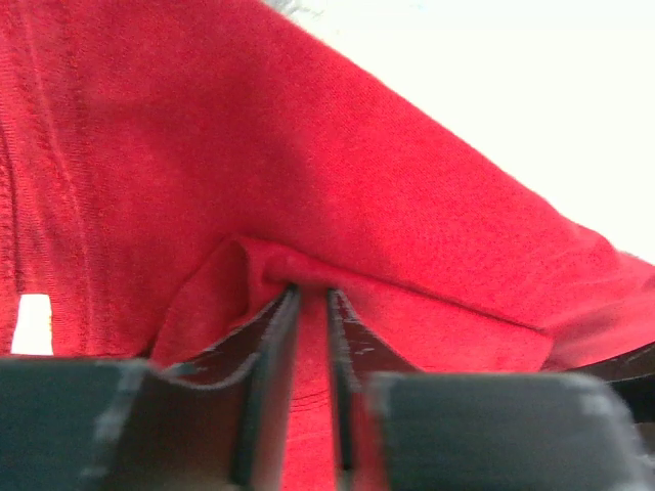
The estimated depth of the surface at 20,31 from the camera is 3.3 inches.
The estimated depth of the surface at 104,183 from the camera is 4.2 inches.
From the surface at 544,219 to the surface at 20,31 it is 7.7 inches.
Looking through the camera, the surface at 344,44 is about 4.5 inches away.
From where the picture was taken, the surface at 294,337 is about 5.5 inches away.
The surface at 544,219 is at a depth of 7.2 inches.
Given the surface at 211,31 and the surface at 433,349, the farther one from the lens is the surface at 433,349.
